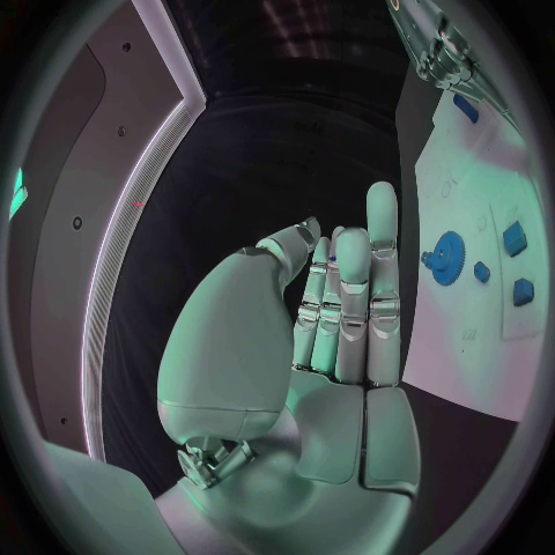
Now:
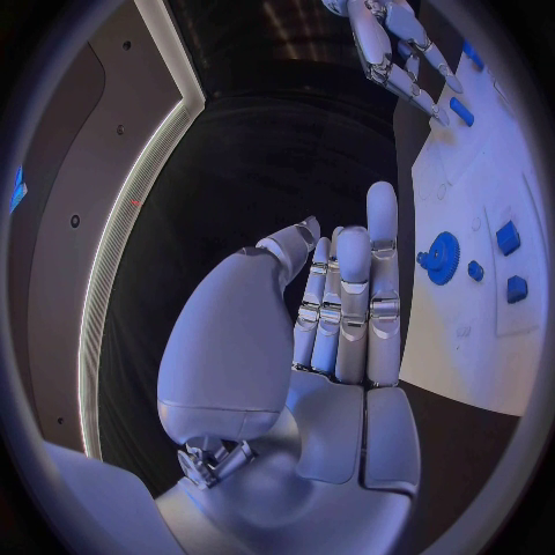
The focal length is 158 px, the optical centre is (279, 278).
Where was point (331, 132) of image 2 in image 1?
[332, 130]
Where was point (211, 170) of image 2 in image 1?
[212, 170]
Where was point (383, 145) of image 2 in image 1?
[385, 142]
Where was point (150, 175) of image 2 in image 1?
[152, 176]
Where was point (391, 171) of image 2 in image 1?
[393, 169]
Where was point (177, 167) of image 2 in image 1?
[179, 167]
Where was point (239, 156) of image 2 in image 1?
[241, 156]
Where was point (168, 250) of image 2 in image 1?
[170, 250]
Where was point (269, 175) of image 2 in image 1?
[271, 174]
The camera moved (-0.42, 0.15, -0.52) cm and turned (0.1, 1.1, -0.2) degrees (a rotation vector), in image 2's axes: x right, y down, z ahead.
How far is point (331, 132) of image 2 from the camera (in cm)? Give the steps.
In image 1: (332, 130)
Lens distortion: too large to triangulate
Depth ≈ 70.5 cm
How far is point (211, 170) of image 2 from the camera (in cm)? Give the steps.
In image 1: (212, 170)
Lens distortion: too large to triangulate
Depth ≈ 78.9 cm
